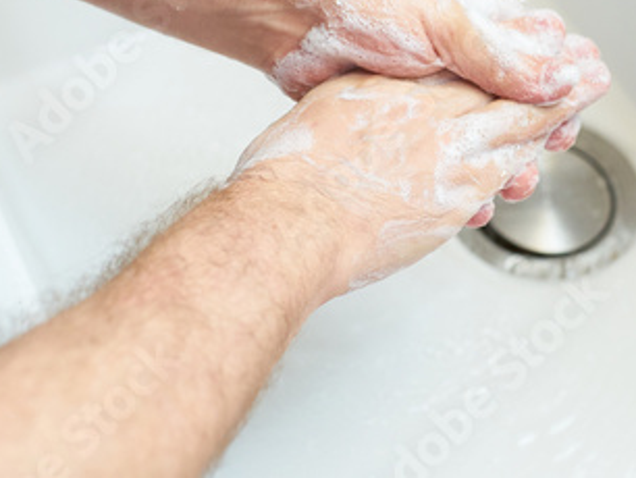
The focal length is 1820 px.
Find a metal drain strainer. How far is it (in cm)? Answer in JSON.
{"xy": [566, 215], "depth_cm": 115.6}
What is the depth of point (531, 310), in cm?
111.0
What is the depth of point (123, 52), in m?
1.200
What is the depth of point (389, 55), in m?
0.963
